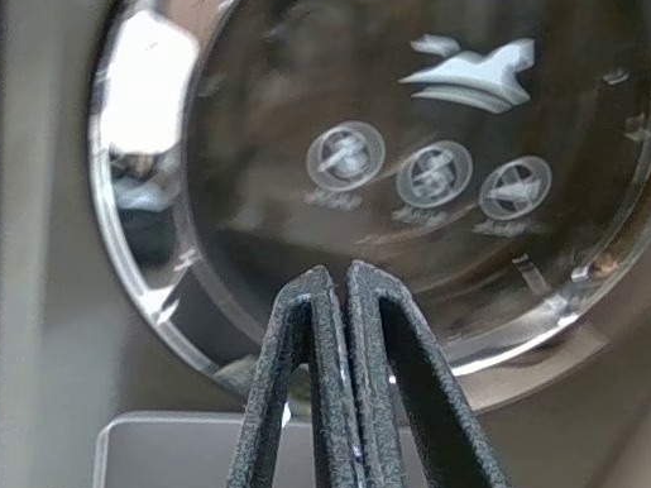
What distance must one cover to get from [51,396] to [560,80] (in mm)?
531

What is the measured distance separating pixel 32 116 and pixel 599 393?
0.617 meters

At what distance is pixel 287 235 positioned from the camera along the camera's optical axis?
712 mm

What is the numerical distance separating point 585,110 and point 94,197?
0.411m

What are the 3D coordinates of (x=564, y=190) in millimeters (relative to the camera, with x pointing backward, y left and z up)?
(-746, -208, 46)

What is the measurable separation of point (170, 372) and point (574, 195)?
0.399m

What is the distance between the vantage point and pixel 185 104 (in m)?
0.632

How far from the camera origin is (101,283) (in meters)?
0.709

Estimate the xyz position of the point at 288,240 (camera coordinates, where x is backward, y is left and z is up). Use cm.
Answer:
(-71.5, 3.3, 0.3)

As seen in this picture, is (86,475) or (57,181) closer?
(57,181)

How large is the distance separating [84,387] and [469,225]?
38.4 centimetres

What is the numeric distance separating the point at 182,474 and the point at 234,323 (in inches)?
6.98

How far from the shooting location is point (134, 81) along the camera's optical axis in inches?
24.47

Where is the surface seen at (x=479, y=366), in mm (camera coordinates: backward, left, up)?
(-794, -146, -116)

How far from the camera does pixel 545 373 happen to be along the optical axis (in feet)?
2.676

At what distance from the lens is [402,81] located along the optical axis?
0.663 m

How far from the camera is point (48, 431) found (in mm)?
786

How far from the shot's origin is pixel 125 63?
0.615 m

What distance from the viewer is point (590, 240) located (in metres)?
0.776

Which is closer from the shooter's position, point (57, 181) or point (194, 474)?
point (57, 181)
